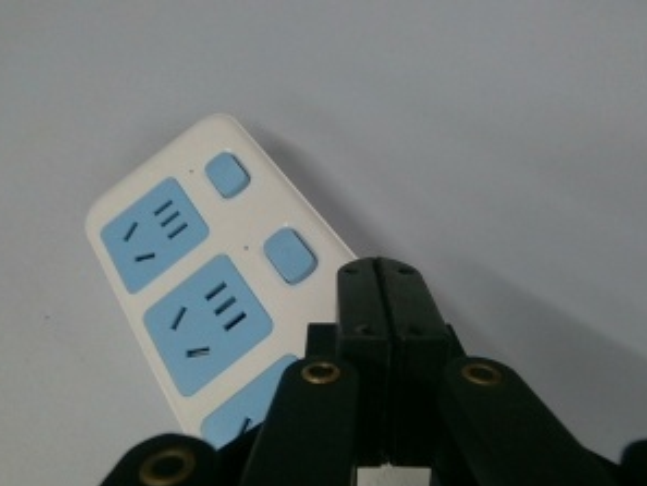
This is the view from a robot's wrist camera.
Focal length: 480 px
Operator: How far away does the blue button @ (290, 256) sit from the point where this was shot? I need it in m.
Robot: 0.145 meters
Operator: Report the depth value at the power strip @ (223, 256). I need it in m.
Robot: 0.153 meters
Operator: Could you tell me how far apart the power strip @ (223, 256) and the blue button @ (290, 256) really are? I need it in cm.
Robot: 2.4 centimeters
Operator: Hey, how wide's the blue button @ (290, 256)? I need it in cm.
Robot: 1.1 centimeters
